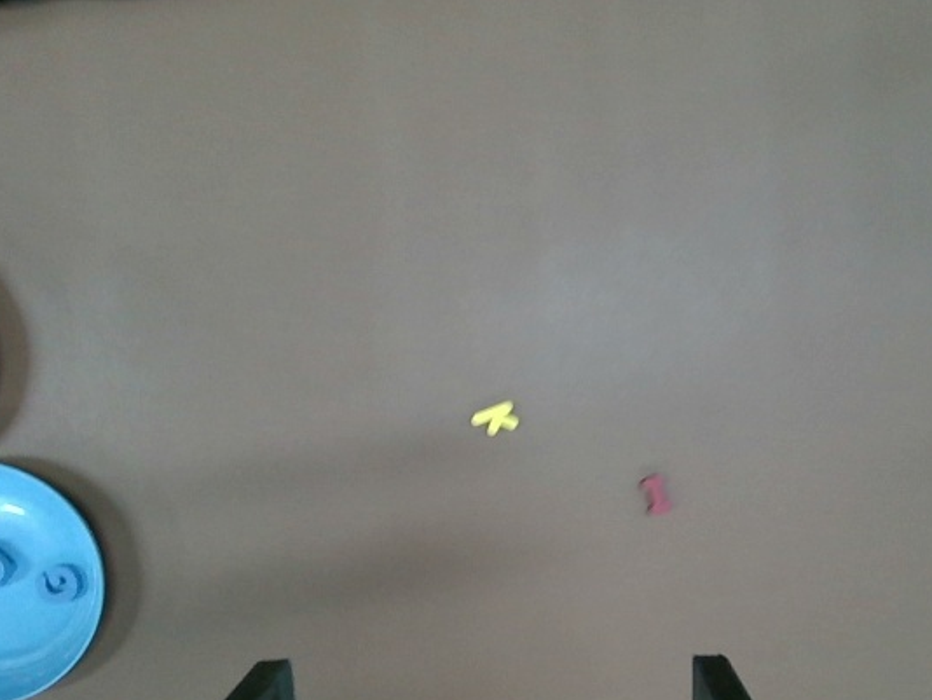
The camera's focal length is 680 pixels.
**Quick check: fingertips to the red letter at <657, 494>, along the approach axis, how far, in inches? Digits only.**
15.7

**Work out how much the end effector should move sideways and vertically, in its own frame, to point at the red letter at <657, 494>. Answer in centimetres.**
11.3 to the right and 5.0 down

